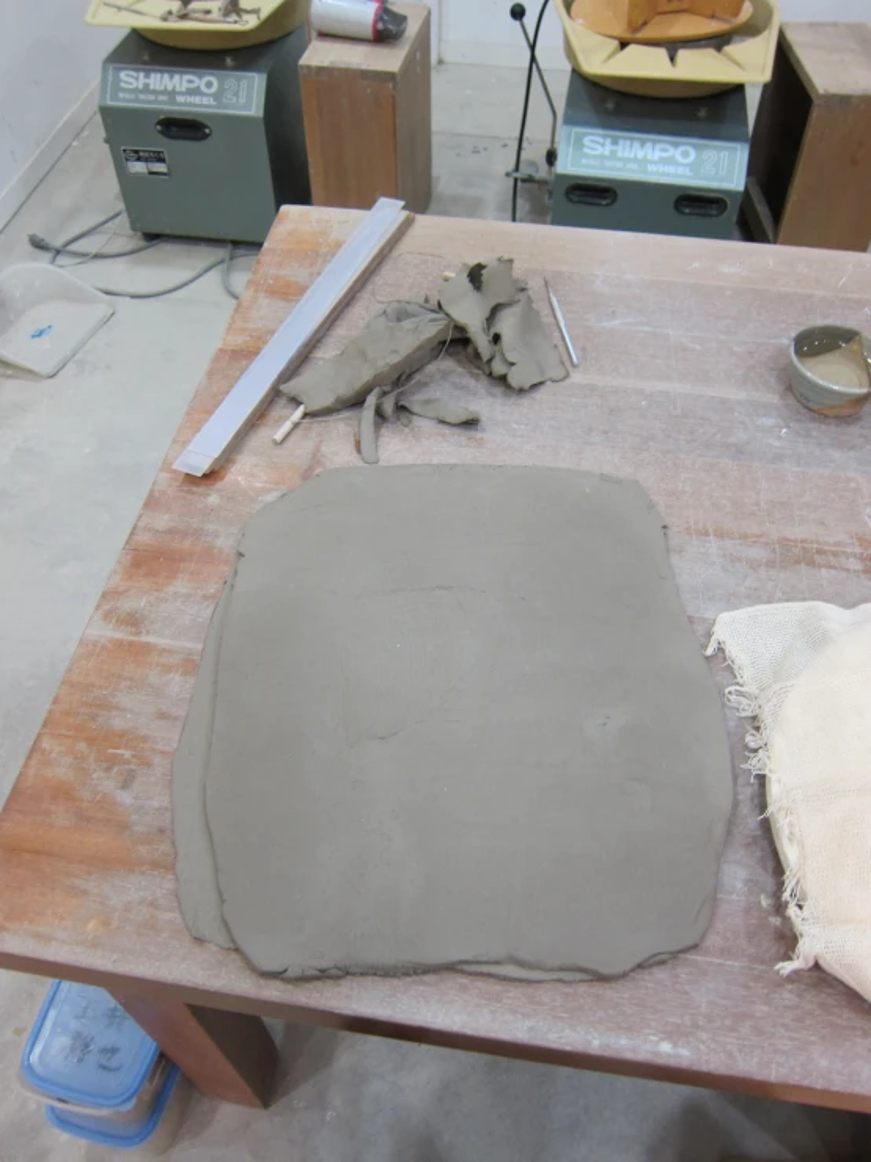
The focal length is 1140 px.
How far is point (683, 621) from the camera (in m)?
1.015
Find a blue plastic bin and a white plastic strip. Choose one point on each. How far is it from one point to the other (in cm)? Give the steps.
Blue plastic bin: at (91, 1055), depth ≈ 115.2 cm
White plastic strip: at (293, 337), depth ≈ 121.6 cm
Gap across the image ≈ 76.2 cm
Depth gap = 121.6 − 115.2 = 6.4 cm
Distance = √(gap across the image² + depth gap²) = √(76.2² + 6.4²) = 76.5 cm
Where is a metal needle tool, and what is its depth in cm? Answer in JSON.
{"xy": [562, 323], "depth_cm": 124.8}
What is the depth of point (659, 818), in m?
0.913
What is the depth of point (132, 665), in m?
1.005
